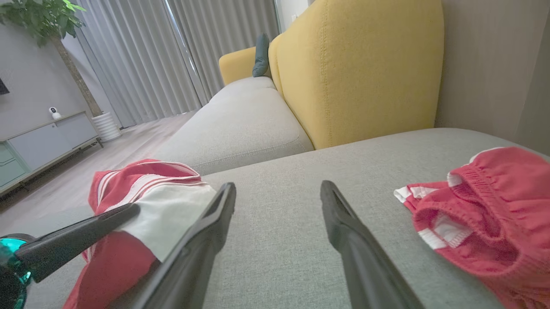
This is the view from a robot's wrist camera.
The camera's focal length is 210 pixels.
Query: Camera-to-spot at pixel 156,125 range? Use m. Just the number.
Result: 3.21
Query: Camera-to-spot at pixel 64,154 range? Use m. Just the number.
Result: 2.19
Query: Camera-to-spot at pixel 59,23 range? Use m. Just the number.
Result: 2.44
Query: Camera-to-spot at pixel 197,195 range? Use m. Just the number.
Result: 0.26
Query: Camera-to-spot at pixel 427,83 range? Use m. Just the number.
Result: 0.48
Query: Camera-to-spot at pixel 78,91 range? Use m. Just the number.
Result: 2.81
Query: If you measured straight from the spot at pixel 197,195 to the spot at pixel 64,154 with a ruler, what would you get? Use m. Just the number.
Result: 2.92
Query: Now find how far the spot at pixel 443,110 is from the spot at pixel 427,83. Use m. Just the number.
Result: 0.09
